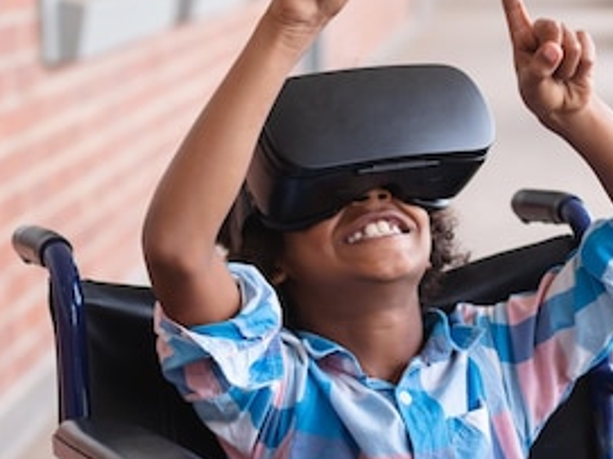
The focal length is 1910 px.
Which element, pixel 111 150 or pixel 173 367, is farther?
pixel 111 150

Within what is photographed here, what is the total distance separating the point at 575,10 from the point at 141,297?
15.0 metres

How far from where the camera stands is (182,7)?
17.4 ft

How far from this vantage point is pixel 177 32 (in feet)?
17.9

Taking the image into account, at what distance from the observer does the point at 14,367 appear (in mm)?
3784

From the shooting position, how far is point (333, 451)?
5.47 feet

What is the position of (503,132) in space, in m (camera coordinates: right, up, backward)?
(0.87, 0.43, -8.44)

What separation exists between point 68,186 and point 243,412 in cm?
259

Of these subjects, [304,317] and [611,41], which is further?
[611,41]

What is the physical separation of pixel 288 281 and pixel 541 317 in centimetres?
24

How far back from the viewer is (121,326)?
173 centimetres

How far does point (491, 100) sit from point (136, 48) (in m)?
4.77

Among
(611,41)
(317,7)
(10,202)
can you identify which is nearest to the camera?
(317,7)

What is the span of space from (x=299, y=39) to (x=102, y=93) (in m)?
3.05

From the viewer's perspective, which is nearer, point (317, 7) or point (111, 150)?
point (317, 7)

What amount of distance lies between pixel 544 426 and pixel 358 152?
39 cm

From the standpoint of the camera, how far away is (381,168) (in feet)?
5.35

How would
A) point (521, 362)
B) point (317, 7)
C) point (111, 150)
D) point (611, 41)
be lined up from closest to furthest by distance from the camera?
point (317, 7), point (521, 362), point (111, 150), point (611, 41)

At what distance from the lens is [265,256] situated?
176 cm

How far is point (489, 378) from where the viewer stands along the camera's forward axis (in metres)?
1.74

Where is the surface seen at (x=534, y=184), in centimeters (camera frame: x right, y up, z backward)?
(82, 16, -682)

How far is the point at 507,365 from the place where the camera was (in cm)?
178

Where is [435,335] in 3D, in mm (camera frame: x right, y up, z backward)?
(120, -99, -1771)
